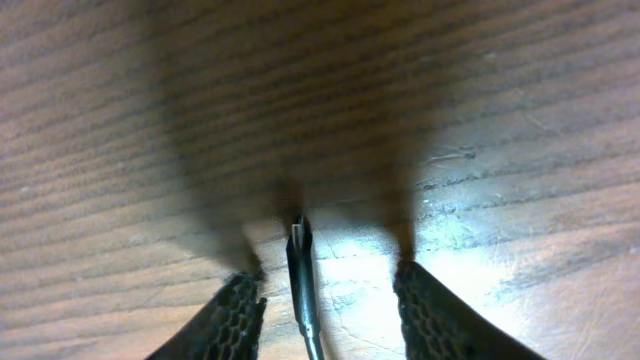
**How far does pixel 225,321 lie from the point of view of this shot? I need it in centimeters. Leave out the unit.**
7.6

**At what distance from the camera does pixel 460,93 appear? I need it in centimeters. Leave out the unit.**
7.0

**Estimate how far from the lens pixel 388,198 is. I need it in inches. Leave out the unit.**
3.3

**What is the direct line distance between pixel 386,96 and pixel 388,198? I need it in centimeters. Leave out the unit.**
2.7

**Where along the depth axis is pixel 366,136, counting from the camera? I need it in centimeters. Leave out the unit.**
7.6

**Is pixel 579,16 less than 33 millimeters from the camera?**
No

